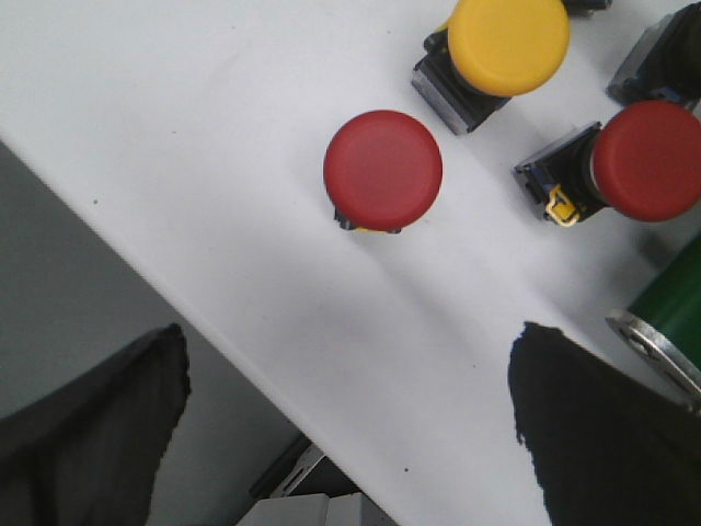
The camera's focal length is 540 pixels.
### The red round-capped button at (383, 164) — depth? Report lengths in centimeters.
16.9cm

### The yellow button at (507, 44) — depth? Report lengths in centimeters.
16.8cm

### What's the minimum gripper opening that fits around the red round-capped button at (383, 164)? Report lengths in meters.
0.037m

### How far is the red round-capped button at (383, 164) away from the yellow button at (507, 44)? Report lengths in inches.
2.1in

